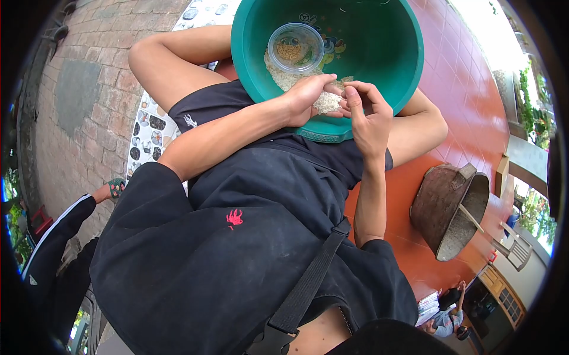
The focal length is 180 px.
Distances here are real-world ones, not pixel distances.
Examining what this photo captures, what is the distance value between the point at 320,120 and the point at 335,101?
0.155 ft

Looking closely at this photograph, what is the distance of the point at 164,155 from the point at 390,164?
474mm

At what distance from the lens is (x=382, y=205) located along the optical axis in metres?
0.33

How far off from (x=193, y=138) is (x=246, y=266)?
0.21m

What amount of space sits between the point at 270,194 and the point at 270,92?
0.660ft

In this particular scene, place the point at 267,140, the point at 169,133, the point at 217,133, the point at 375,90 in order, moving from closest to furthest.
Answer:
the point at 375,90
the point at 217,133
the point at 267,140
the point at 169,133

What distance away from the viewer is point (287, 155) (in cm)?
28.6

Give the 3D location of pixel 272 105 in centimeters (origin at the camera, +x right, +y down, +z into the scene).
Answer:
(-1.6, -10.6, 25.7)

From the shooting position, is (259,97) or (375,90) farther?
(259,97)

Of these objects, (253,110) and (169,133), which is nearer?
(253,110)

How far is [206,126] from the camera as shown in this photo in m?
0.27

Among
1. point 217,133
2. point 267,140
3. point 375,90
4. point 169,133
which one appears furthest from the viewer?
point 169,133

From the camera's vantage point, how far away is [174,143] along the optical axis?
266 millimetres

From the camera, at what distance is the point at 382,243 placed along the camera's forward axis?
322 millimetres

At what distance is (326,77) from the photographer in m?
0.27

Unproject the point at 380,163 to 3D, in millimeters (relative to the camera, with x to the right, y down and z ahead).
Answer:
(161, -23, 269)

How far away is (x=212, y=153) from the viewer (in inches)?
10.87

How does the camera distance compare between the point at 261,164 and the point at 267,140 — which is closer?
the point at 261,164

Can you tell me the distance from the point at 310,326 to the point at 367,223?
27.4cm

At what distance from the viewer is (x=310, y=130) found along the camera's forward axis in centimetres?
32.6

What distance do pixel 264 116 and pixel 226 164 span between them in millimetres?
101

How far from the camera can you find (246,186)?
0.870 feet

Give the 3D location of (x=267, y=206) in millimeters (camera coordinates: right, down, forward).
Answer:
(-21, 43, 262)
